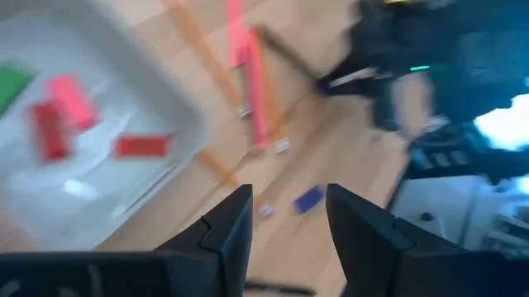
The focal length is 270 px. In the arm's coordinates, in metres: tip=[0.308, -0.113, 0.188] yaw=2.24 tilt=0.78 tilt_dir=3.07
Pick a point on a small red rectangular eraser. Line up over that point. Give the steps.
Small red rectangular eraser: pixel (52, 140)
Going straight down, the gripper lands at: (170, 201)
Gap right in the picture ≈ -0.101 m
Gap up in the picture ≈ 0.049 m
Picture right, in the arm's axes = (cos(yaw), sin(yaw)) = (cos(2.24), sin(2.24)) = (-0.620, 0.784)
Picture up, in the arm's axes = (-sin(yaw), cos(yaw)) = (-0.784, -0.620)
Move = gap right · picture right + gap up · picture up = -0.101 · (-0.620, 0.784) + 0.049 · (-0.784, -0.620) = (0.024, -0.110) m
Target = tip + move = (0.308, -0.113) + (0.024, -0.110) = (0.332, -0.223) m
Distance to move = √(0.024² + (-0.110)²) = 0.113 m
Already lined up (within 0.02 m)? 0.113 ≥ 0.02, so no
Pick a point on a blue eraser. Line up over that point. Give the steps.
Blue eraser: pixel (307, 201)
Going straight down, the gripper lands at: (170, 201)
Gap right in the picture ≈ 0.180 m
Gap up in the picture ≈ 0.000 m
Picture right, in the arm's axes = (cos(yaw), sin(yaw)) = (cos(2.24), sin(2.24)) = (-0.620, 0.784)
Picture up, in the arm's axes = (-sin(yaw), cos(yaw)) = (-0.784, -0.620)
Move = gap right · picture right + gap up · picture up = 0.180 · (-0.620, 0.784) + 0.000 · (-0.784, -0.620) = (-0.112, 0.141) m
Target = tip + move = (0.308, -0.113) + (-0.112, 0.141) = (0.196, 0.028) m
Distance to move = √((-0.112)² + 0.141²) = 0.180 m
Already lined up (within 0.02 m)? 0.180 ≥ 0.02, so no
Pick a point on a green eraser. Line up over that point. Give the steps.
Green eraser: pixel (17, 75)
Going straight down, the gripper lands at: (170, 201)
Gap right in the picture ≈ -0.131 m
Gap up in the picture ≈ 0.102 m
Picture right, in the arm's axes = (cos(yaw), sin(yaw)) = (cos(2.24), sin(2.24)) = (-0.620, 0.784)
Picture up, in the arm's axes = (-sin(yaw), cos(yaw)) = (-0.784, -0.620)
Move = gap right · picture right + gap up · picture up = -0.131 · (-0.620, 0.784) + 0.102 · (-0.784, -0.620) = (0.001, -0.166) m
Target = tip + move = (0.308, -0.113) + (0.001, -0.166) = (0.309, -0.279) m
Distance to move = √(0.001² + (-0.166)²) = 0.166 m
Already lined up (within 0.02 m)? 0.166 ≥ 0.02, so no
